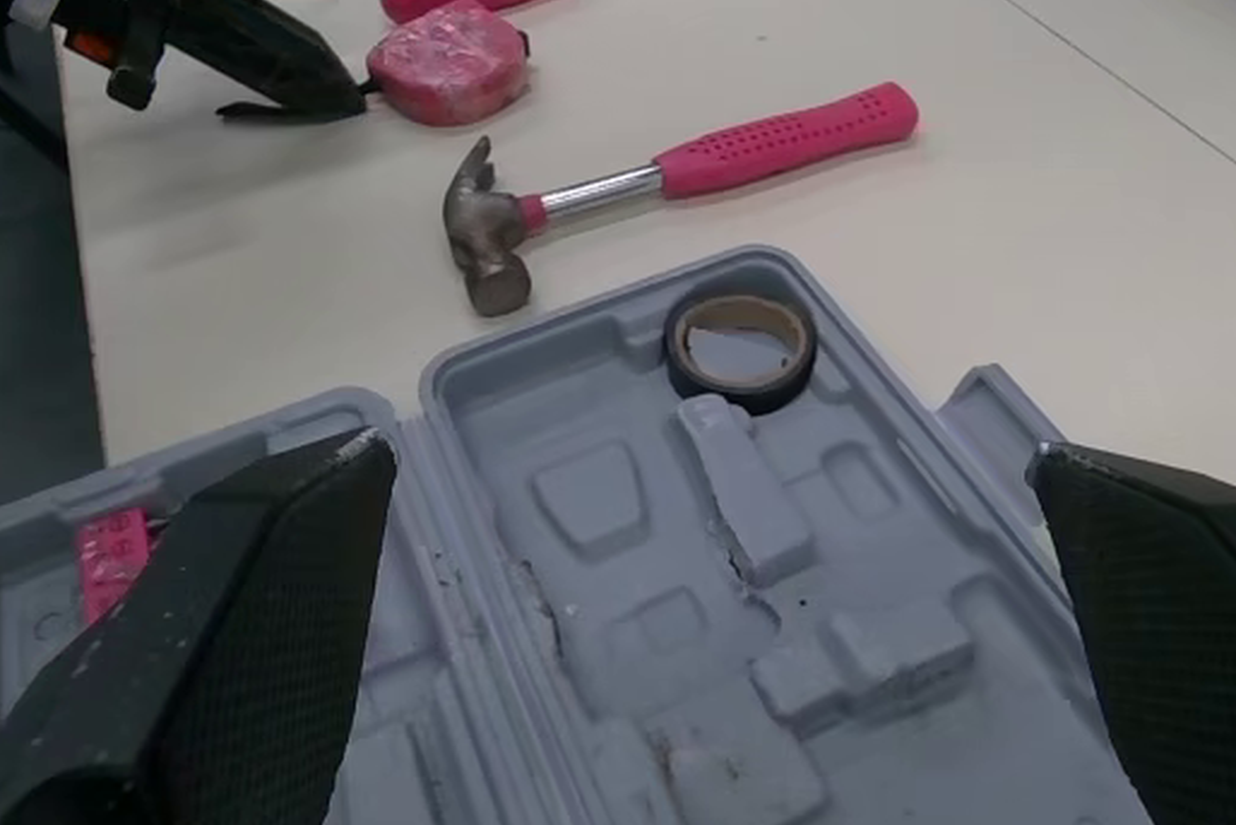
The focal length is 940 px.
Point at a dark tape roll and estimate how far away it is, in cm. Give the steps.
Position in the image: (773, 390)
Edges: (665, 332), (810, 368)
Size in pixels = √((810 − 665)² + (368 − 332)²) = 149 px
Physical size ≈ 4.3 cm
Depth = focal length × physical size ÷ size in pixels = 940 × 4.3 ÷ 149 = 27.1 cm
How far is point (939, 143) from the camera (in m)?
0.345
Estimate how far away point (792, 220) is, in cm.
32.3
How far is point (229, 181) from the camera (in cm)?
35.2
